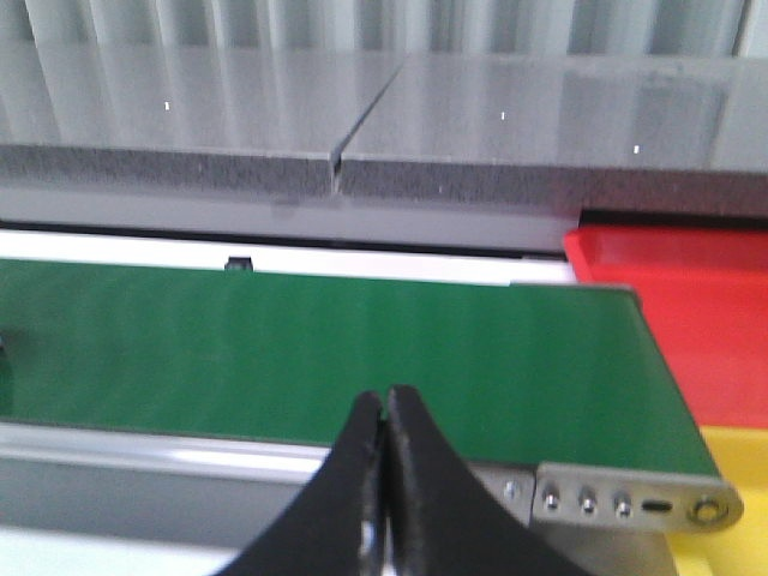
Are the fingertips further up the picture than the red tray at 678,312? Nope.
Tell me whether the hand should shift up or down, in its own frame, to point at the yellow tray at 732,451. down
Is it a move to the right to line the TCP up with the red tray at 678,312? Yep.
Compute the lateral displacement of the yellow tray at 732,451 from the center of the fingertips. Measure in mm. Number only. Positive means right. 183
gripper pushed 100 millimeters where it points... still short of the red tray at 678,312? Yep.
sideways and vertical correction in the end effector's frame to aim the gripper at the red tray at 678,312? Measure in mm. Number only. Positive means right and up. 233, -124
